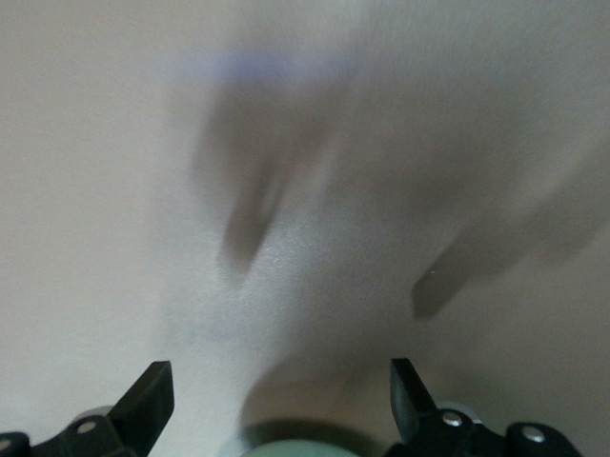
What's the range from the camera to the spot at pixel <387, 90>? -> I'd say 5.1 in.
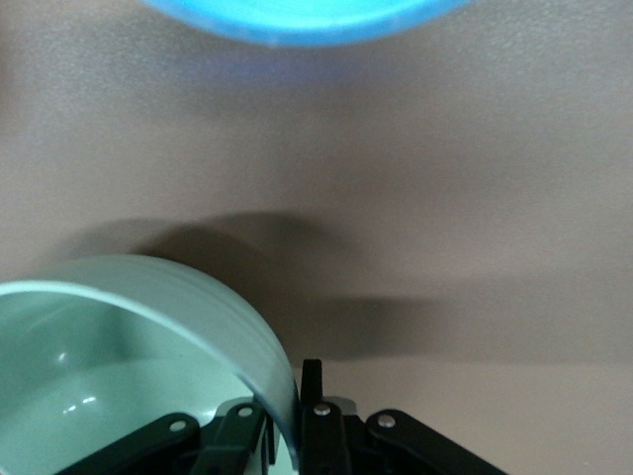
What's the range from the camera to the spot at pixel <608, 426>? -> I'd say 6.7 in.
